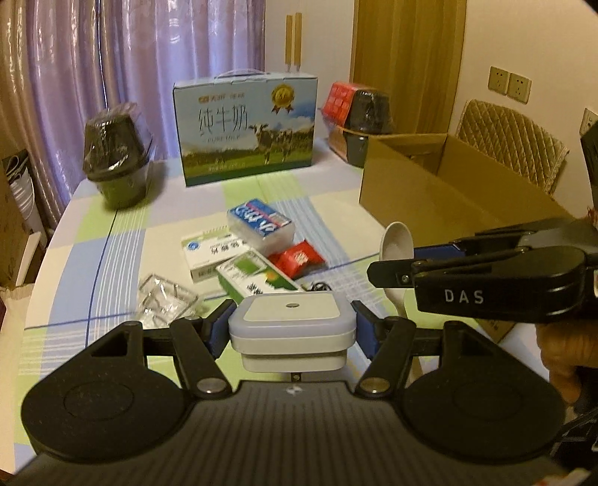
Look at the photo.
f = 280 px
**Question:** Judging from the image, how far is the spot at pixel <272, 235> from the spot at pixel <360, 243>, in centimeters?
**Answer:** The direct distance between the spot at pixel <272, 235> and the spot at pixel <360, 243> works out to 14.7 cm.

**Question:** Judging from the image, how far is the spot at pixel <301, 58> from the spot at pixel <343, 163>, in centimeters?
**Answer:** The direct distance between the spot at pixel <301, 58> and the spot at pixel <343, 163> works out to 57.0 cm.

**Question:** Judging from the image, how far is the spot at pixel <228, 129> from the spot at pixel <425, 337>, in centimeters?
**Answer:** The direct distance between the spot at pixel <228, 129> and the spot at pixel <425, 337> works out to 49.3 cm.

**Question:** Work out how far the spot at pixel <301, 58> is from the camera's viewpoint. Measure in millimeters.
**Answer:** The spot at pixel <301, 58> sits 897 mm from the camera.

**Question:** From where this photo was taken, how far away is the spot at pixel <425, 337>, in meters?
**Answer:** From where the picture was taken, the spot at pixel <425, 337> is about 0.088 m away.

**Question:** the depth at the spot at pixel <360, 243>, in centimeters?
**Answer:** The range from the camera to the spot at pixel <360, 243> is 41.4 cm.

